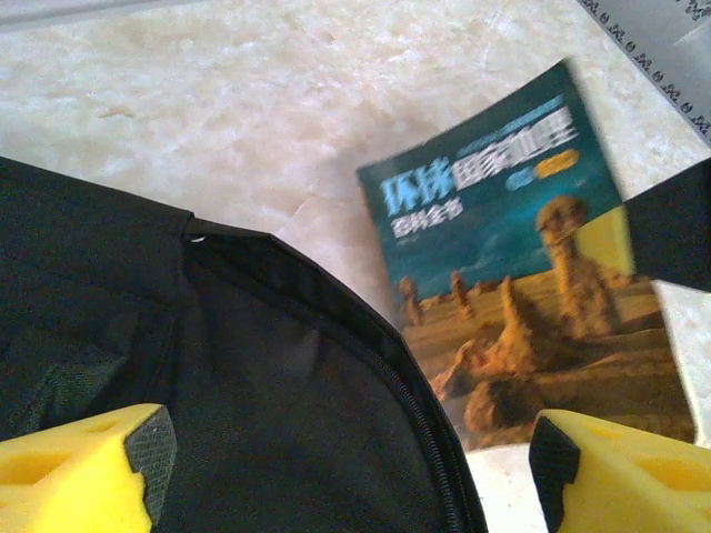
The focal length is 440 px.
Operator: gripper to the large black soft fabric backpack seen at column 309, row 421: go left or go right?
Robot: Left
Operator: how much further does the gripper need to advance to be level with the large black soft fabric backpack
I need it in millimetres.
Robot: 94mm
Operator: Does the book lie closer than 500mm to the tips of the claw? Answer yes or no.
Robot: Yes
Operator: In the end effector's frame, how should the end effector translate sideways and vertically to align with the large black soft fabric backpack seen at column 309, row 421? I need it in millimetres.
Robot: 21mm to the left and 92mm down
